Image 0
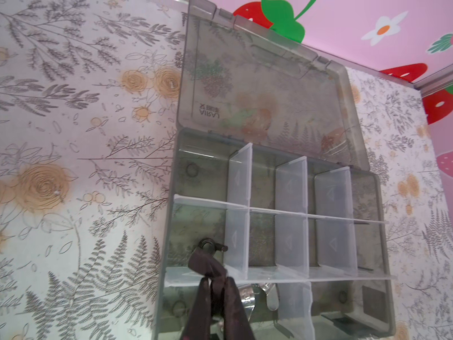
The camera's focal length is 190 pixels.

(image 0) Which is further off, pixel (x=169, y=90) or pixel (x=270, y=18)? Pixel (x=270, y=18) is deeper.
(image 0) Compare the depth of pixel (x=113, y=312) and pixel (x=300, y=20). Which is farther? Pixel (x=300, y=20) lies farther out.
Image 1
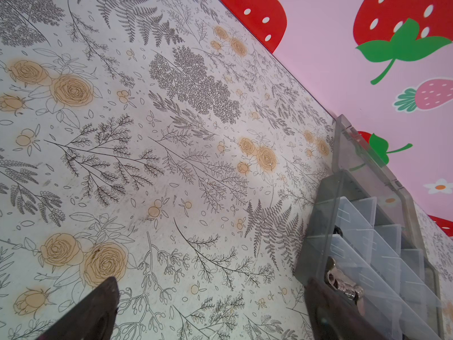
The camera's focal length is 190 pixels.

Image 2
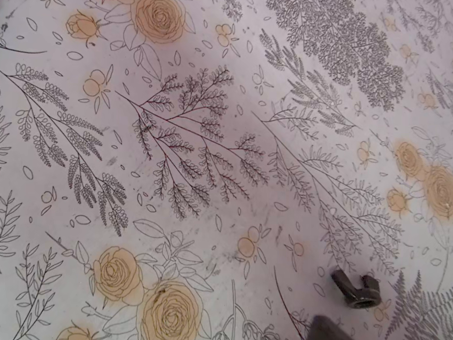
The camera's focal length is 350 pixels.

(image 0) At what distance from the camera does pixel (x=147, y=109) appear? It's roughly 22.8 centimetres from the lens.
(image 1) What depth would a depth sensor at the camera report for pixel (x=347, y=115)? Maybe 51.5 centimetres.
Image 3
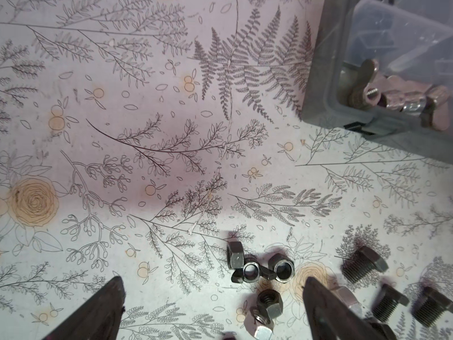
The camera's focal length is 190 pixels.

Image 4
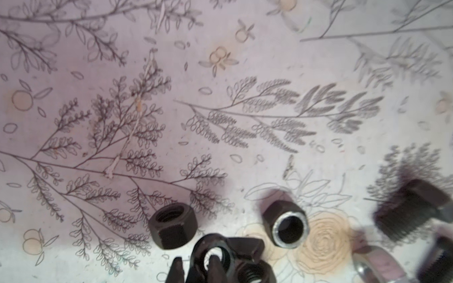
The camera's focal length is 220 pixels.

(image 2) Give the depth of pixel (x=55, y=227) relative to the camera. About 18.0 centimetres.
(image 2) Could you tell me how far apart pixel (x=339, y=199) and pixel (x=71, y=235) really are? Somewhere around 20.1 centimetres.
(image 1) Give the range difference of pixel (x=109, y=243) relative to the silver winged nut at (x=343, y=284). Depth difference is -12.1 centimetres.
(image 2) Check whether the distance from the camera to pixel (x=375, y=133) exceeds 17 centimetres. Yes.
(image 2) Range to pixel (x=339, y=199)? Around 29.6 centimetres.
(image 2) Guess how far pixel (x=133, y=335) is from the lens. It's roughly 19.8 centimetres from the lens.
